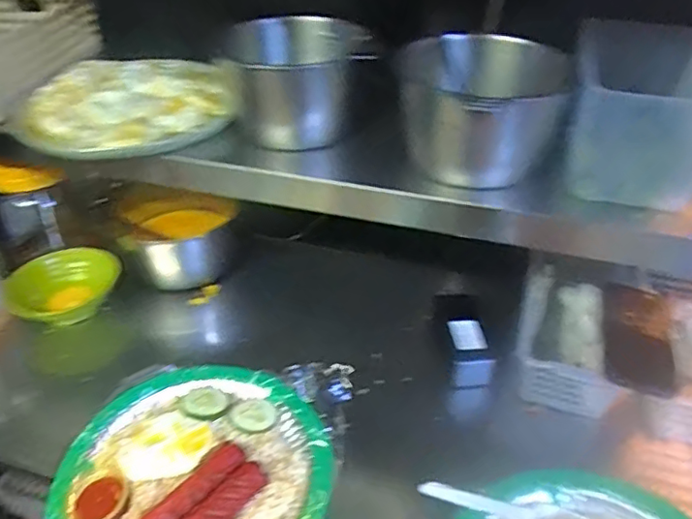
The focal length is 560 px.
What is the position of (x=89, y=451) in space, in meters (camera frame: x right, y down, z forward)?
(-0.251, 0.188, 0.547)

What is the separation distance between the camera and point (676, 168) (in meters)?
0.501

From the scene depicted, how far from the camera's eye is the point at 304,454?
21.67 inches

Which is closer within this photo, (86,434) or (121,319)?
(86,434)

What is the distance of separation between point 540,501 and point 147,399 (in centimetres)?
40.4

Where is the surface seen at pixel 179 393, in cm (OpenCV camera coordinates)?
(-18.0, 14.5, 60.5)

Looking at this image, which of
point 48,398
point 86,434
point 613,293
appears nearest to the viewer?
point 86,434

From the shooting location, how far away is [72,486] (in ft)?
1.686

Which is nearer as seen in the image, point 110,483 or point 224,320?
point 110,483

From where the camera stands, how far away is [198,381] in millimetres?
612

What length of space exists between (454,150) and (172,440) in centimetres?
39.3

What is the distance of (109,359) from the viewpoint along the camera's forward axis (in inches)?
31.68

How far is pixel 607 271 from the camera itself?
814 mm

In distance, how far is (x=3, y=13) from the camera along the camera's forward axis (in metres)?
0.756

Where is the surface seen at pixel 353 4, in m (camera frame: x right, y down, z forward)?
(0.010, -0.368, 0.804)

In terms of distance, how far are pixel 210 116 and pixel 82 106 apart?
0.459 feet

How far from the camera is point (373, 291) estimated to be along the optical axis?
2.892 ft

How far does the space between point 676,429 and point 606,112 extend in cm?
39.4

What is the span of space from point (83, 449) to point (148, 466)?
0.267 ft

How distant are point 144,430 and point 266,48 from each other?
1.431ft

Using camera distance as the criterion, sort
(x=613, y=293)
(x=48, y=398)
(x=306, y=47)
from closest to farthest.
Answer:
1. (x=306, y=47)
2. (x=613, y=293)
3. (x=48, y=398)

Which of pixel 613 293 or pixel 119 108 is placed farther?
pixel 613 293

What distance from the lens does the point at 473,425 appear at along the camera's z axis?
71.6 centimetres
